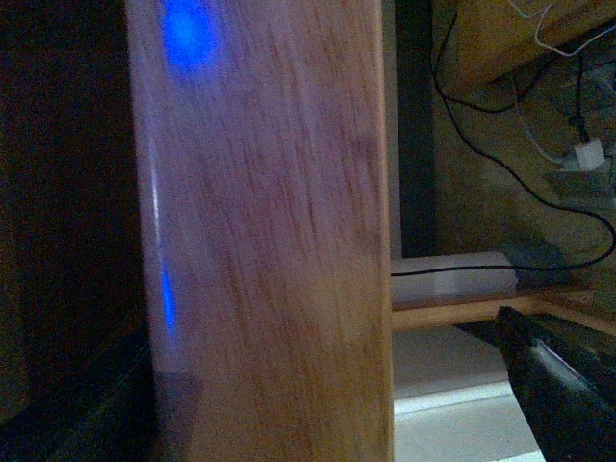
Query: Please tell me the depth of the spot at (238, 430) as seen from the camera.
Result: 74 millimetres
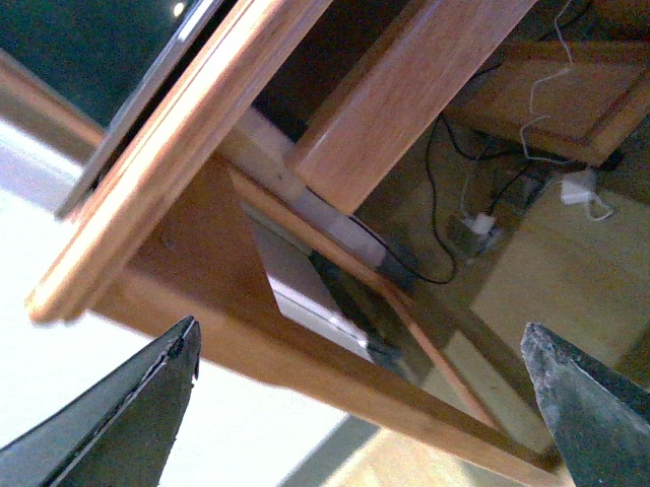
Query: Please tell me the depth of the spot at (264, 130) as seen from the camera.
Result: 203 millimetres
